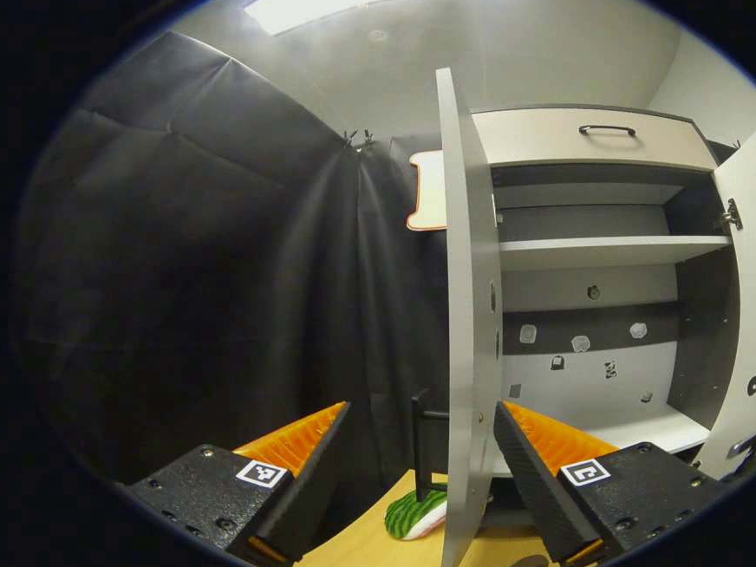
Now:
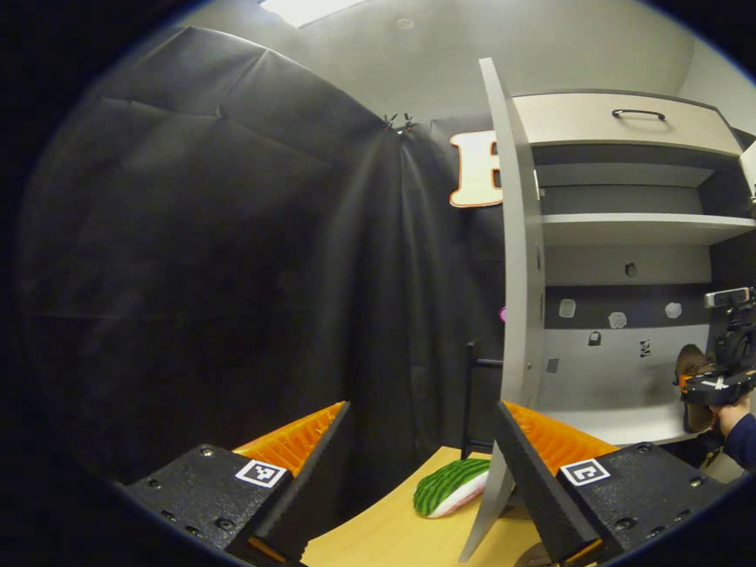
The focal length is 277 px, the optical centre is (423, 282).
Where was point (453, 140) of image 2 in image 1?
[413, 159]
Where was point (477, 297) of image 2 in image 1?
[434, 325]
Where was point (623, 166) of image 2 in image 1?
[588, 186]
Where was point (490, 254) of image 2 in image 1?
[447, 278]
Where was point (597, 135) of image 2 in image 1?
[562, 154]
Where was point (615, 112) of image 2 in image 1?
[582, 128]
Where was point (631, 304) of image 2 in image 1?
[595, 327]
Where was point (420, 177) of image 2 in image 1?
[378, 198]
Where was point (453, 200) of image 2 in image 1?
[410, 223]
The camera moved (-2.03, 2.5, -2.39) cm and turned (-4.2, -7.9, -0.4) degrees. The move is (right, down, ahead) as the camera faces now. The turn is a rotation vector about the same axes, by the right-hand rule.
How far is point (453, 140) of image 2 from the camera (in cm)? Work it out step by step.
Match in image 1: (413, 159)
Lens distortion: too large to triangulate
Estimated depth ≈ 85.5 cm
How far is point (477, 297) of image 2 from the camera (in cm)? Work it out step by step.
Match in image 1: (434, 325)
Lens distortion: small
Without the rotation = (434, 325) rotated by (4.2, 7.9, 0.4) degrees = (472, 305)
Parallax in y = 305 - 297 = 8 px, too small to triangulate
Estimated depth ≈ 82.4 cm
